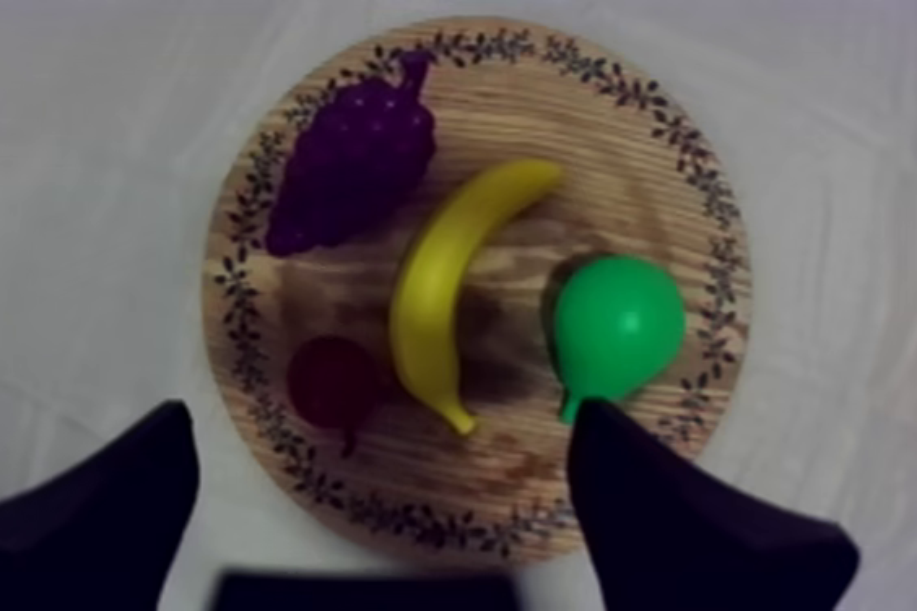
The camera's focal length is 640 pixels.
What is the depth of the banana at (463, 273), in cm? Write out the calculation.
Real size ≈ 12.7 cm
Edge pixels: (419, 401), (501, 164)
Size in the image = √((501 − 419)² + (401 − 164)²) = 251 px
Depth = focal length × real size ÷ size in the image = 640 × 12.7 ÷ 251 = 32.4 cm
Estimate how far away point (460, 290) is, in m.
0.34
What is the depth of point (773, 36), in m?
0.33
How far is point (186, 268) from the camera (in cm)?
35.8
